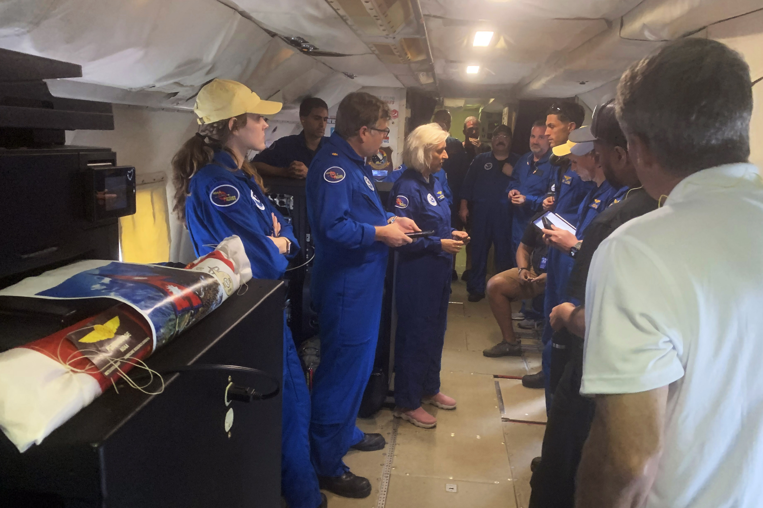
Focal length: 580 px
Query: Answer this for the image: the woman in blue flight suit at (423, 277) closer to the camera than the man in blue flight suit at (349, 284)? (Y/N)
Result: N
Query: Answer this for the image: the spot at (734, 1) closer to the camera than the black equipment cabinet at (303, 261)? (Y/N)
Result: Y
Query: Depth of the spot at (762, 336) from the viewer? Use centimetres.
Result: 124.8 centimetres
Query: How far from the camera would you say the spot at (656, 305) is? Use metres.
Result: 1.246 metres
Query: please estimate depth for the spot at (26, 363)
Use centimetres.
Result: 101.2 centimetres
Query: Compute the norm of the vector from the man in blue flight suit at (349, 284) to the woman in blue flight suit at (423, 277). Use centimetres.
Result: 61.2 centimetres
